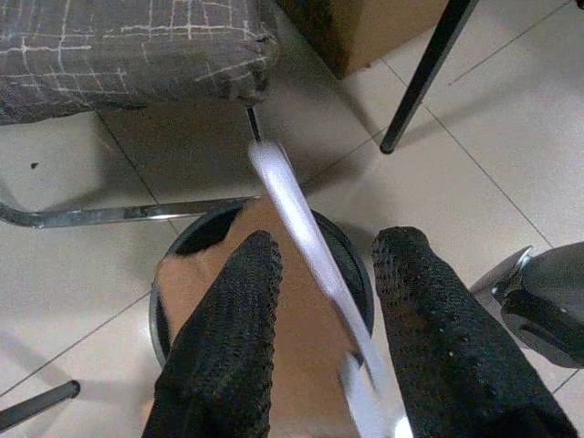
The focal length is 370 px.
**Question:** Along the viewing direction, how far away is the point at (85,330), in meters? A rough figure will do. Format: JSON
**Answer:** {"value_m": 0.61}

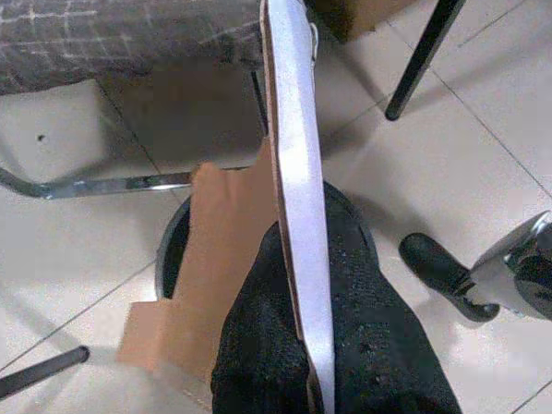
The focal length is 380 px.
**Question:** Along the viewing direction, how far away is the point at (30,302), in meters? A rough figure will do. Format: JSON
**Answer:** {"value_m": 0.63}

